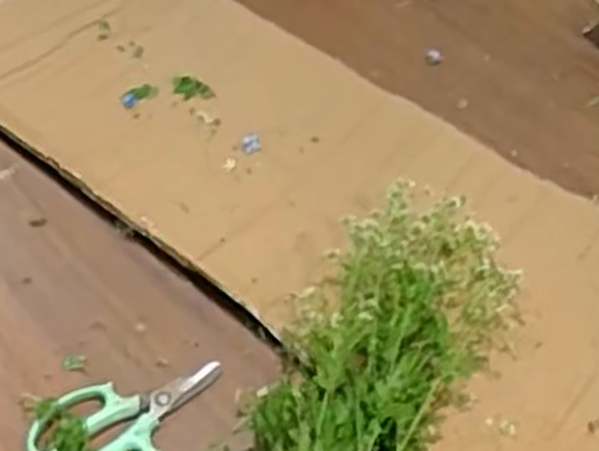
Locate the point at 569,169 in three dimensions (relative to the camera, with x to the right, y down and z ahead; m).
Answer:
(0.288, -0.060, 0.941)

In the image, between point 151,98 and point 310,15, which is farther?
point 310,15

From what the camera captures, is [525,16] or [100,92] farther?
[525,16]

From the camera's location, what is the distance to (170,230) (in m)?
0.783

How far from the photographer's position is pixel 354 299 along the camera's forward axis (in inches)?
26.72

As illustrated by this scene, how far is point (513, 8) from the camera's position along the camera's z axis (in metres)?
1.111

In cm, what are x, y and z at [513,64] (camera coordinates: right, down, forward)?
(24.9, -18.7, 102.1)

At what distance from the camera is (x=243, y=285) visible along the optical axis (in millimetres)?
742

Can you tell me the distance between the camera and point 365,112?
0.899 meters

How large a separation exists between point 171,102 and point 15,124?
0.156 metres

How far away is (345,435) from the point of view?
0.618 m

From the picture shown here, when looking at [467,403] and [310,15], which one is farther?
[310,15]

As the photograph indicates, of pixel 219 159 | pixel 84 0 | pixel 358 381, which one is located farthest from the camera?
pixel 84 0

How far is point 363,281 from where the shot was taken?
715 millimetres

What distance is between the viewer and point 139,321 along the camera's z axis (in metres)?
0.738

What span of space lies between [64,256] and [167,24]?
31.8 cm

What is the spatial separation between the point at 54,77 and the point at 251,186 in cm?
23.8

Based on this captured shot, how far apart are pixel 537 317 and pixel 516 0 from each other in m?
0.520

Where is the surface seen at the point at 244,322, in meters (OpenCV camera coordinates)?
(-0.046, 0.082, 0.741)

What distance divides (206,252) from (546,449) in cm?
31.9

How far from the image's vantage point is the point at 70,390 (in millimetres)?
696

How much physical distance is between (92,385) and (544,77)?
0.623 m

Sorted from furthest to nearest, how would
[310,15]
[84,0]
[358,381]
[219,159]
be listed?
1. [310,15]
2. [84,0]
3. [219,159]
4. [358,381]
